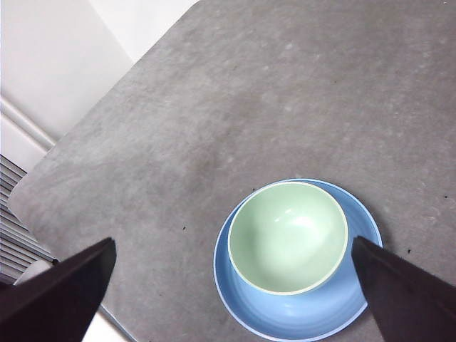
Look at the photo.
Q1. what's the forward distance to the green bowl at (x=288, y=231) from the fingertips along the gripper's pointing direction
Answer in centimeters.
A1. Approx. 25.3 cm.

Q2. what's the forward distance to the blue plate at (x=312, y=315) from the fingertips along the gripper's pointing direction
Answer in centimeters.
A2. Approx. 16.4 cm.

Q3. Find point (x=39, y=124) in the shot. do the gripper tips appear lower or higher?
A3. Lower.

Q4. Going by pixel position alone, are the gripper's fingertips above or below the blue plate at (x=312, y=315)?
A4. Above.

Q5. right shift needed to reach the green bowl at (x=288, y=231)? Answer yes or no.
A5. Yes.

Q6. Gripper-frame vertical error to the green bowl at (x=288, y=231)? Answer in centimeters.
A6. Down by 15.2 cm.

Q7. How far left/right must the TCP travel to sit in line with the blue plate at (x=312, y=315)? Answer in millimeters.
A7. Right by 84 mm.

